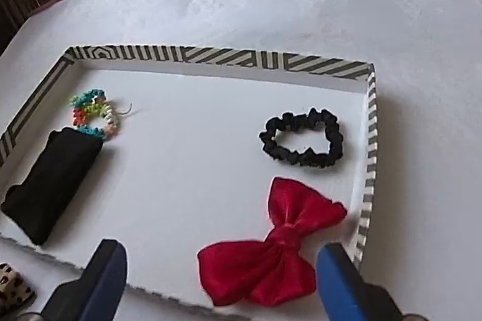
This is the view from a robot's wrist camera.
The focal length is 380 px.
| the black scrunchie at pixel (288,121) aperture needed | 67 millimeters |
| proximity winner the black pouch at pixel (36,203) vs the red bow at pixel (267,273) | the red bow |
